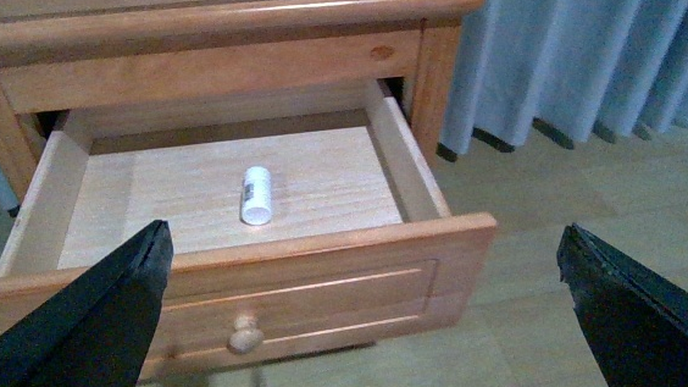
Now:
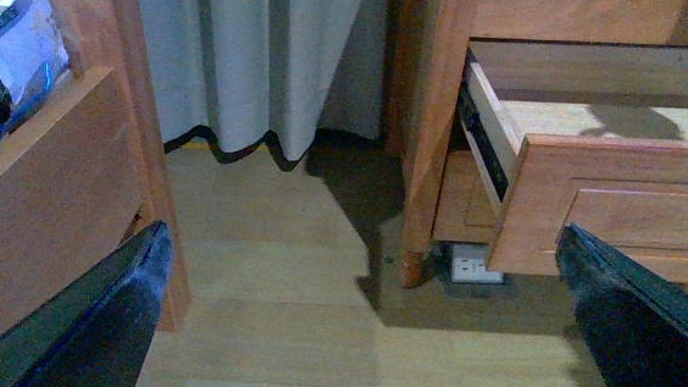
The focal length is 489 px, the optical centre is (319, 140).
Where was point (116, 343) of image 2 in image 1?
on the gripper
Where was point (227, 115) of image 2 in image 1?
hidden
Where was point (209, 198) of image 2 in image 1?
hidden
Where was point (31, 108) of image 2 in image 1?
out of view
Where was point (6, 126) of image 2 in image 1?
out of view
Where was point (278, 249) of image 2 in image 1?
hidden
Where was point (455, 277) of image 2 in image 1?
hidden
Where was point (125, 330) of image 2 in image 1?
on the gripper
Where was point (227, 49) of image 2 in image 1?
hidden
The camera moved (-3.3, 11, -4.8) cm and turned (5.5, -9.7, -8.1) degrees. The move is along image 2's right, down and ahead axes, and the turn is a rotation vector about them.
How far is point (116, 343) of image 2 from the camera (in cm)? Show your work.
Same point in image 1: it moves with the camera, so can't triangulate
Depth ≈ 8.0 cm
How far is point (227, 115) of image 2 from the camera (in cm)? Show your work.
Same point in image 1: hidden, so can't triangulate
Depth ≈ 92.9 cm
